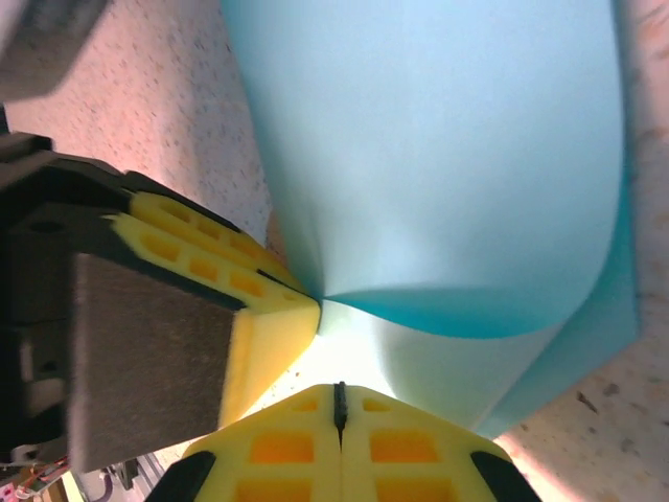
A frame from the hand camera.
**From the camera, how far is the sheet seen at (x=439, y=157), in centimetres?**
Roughly 8.8 centimetres

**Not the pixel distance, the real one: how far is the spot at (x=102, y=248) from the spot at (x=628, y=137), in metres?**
Roughly 0.096 metres

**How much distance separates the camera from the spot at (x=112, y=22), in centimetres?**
Roughly 20.2 centimetres

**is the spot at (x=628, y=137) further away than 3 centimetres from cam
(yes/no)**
Yes

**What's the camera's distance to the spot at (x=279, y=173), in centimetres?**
Roughly 12.9 centimetres

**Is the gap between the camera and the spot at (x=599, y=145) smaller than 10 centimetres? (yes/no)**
Yes

